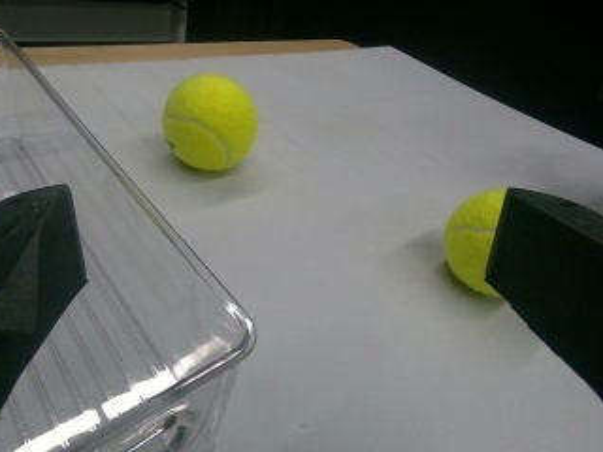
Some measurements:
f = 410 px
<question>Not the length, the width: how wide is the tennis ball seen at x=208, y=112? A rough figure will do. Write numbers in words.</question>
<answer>six centimetres</answer>
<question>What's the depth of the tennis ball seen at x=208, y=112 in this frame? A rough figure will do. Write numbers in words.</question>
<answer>twenty-six centimetres</answer>
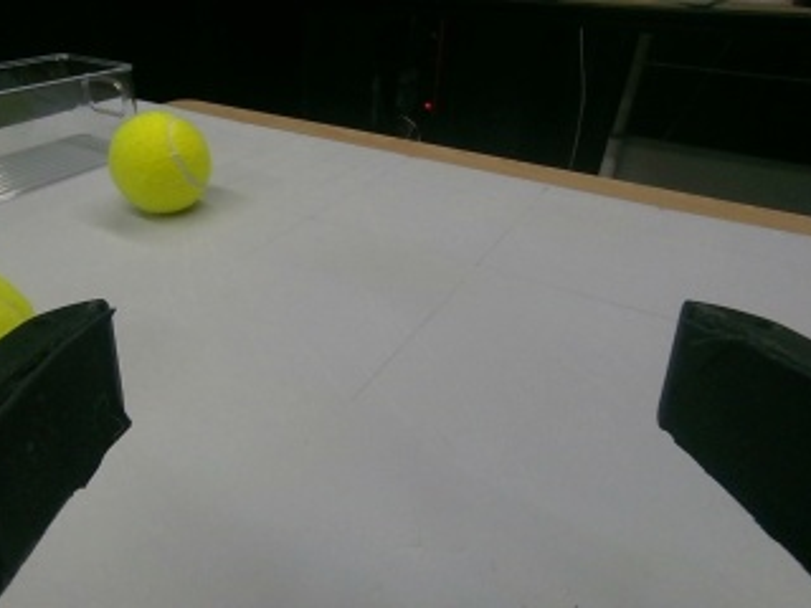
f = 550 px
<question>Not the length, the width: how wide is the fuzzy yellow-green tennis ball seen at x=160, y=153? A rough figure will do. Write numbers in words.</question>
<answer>six centimetres</answer>
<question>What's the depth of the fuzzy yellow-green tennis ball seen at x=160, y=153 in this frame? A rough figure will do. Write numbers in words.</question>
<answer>thirty-four centimetres</answer>
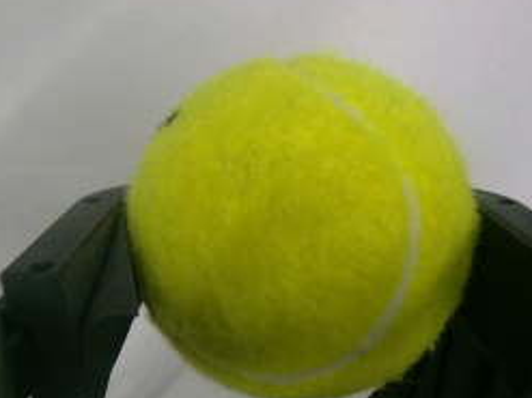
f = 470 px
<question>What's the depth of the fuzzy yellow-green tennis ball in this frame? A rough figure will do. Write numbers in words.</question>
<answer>six centimetres</answer>
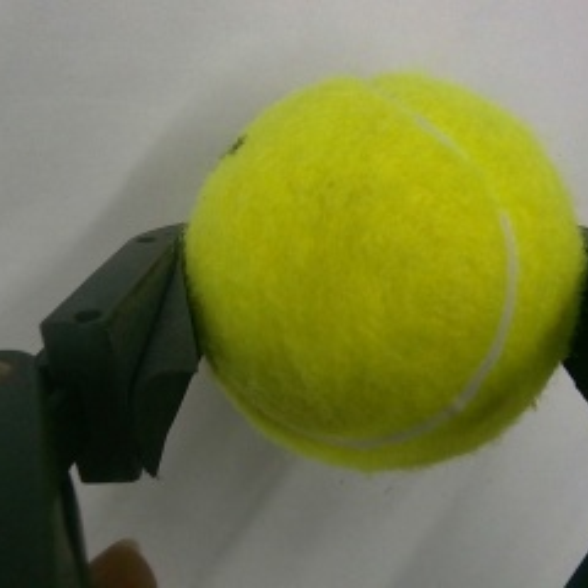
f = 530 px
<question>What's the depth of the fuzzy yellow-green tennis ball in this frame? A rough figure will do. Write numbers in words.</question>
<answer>six centimetres</answer>
